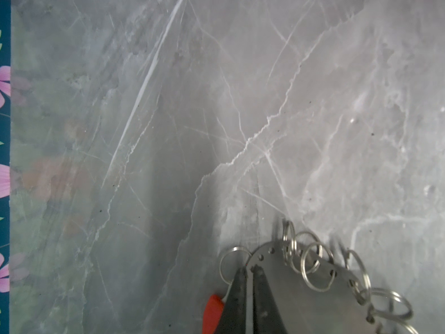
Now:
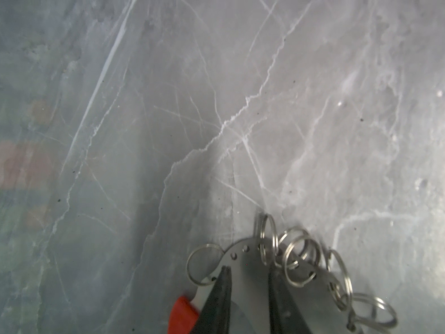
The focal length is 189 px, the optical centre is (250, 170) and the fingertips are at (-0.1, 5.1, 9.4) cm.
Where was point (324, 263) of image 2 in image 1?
[343, 262]
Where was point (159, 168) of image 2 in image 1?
[190, 181]
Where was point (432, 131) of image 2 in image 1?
[437, 143]
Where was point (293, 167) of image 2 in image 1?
[312, 177]
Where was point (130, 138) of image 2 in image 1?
[164, 155]
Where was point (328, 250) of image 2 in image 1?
[346, 251]
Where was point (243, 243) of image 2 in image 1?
[268, 245]
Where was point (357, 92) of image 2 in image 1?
[368, 110]
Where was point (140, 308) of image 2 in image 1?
[176, 306]
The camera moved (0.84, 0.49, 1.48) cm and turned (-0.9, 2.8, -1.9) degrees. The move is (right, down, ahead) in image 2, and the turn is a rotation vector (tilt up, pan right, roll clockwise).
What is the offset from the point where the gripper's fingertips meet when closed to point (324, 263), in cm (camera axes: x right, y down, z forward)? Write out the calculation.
In image 1: (343, 262)
Lens distortion: small
Without the rotation = (343, 262) rotated by (0.9, -2.8, 1.9) degrees = (328, 259)
Disparity in x = 328 - 324 = 4 px, too small to triangulate
Depth ~ 9.7 cm
Right of the camera ~ 3.8 cm
Down from the camera ~ 4.5 cm
From the fingertips = (right, down, depth) - fingertips = (3.8, 4.5, 9.7) - (-0.1, 5.1, 9.4) = (3.9, -0.6, 0.3) cm
Would the fingertips close on that exact spot? maybe
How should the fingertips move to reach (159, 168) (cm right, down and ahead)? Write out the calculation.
In image 1: (190, 181)
Lens distortion: small
Without the rotation = (190, 181) rotated by (0.9, -2.8, 1.9) degrees = (179, 176)
Disparity in x = 179 - 159 = 20 px
Pixels from centre = 179 - 250 = -71 px
Depth = (focal length * move right - pixels from centre * move ahead) / disparity = (189 * 0.84 - (-71) * 1.48) / 20 = (158.76 - (-105.08)) / 20 = 263.84 / 20 = 13.2 cm
Right of the camera = (x - centre x) * depth / focal length = (159 - 250) * 13.2 / 189 = -6.4 cm
Down from the camera = (y - centre y) * depth / focal length = (168 - 170) * 13.2 / 189 = -0.1 cm
From the fingertips = (right, down, depth) - fingertips = (-6.4, -0.1, 13.2) - (-0.1, 5.1, 9.4) = (-6.3, -5.2, 3.8) cm
Would the fingertips close on that exact spot? no
